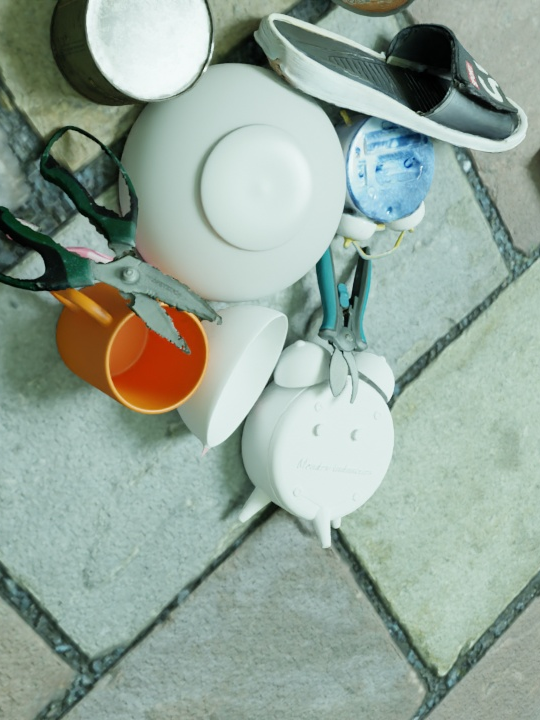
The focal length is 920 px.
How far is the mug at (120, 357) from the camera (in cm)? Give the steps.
Edge pixels: (55, 326), (203, 376)
Real size ≈ 10.9 cm
Size in pixels = sqrt((203 - 55)^2 + (376 - 326)^2) = 156 px
Distance = focal length * real size / size in pixels = 920 * 10.9 / 156 = 64.3 cm
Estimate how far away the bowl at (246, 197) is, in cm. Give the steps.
Edge pixels: (233, 64), (233, 303)
Real size ≈ 17.4 cm
Size in pixels = 303 - 64 = 239 px
Distance = focal length * real size / size in pixels = 920 * 17.4 / 239 = 67.0 cm
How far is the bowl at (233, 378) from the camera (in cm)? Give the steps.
Edge pixels: (249, 304), (203, 452)
Real size ≈ 11.8 cm
Size in pixels = sqrt((249 - 203)^2 + (452 - 304)^2) = 155 px
Distance = focal length * real size / size in pixels = 920 * 11.8 / 155 = 70.0 cm
